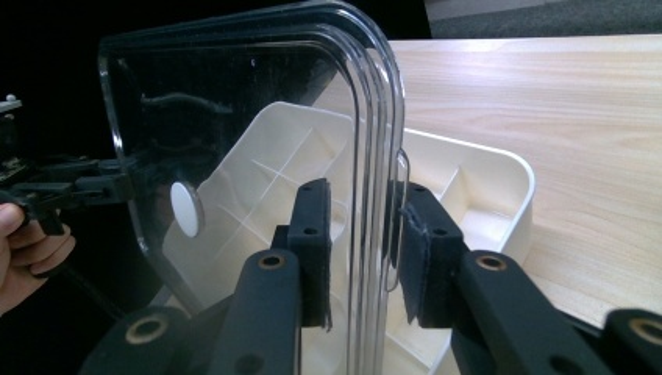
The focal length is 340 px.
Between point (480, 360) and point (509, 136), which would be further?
point (509, 136)

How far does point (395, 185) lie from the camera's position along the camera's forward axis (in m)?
0.09

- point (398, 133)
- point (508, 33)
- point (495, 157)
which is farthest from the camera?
point (508, 33)

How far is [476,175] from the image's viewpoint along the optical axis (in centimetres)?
24.2

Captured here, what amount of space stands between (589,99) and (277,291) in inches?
12.77

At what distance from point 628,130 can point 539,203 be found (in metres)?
0.09

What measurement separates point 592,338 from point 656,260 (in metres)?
0.21

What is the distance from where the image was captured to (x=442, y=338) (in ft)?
0.76

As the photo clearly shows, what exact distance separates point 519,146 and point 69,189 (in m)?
0.38

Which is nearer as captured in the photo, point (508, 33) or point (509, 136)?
point (509, 136)

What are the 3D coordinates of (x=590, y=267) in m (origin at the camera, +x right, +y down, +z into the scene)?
(0.168, 0.053, 0.217)

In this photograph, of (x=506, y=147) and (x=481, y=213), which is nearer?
(x=481, y=213)

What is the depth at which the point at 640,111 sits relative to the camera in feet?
0.83

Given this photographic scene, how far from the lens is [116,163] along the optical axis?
0.32 metres

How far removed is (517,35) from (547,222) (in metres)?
1.26

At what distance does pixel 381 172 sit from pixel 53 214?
1.025ft

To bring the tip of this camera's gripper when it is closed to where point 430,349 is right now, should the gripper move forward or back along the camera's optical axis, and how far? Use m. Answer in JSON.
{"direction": "forward", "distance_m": 0.122}

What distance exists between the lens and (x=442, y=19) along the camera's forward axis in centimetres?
150.5

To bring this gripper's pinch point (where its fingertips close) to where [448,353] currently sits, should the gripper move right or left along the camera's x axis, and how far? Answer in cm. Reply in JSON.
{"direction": "right", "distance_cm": 5.0}

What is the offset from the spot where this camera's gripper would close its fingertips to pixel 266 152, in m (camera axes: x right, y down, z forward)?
(-0.044, -0.025, 0.074)

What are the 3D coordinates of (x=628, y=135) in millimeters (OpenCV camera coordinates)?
(220, -38, 249)

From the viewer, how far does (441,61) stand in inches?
15.50

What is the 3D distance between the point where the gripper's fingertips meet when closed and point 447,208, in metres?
0.16

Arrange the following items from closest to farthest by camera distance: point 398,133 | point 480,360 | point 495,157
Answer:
point 480,360
point 398,133
point 495,157

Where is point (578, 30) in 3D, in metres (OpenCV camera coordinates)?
(0.815, -0.511, 1.105)

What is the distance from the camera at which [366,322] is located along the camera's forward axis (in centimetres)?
10.5

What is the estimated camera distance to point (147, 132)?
0.28 metres
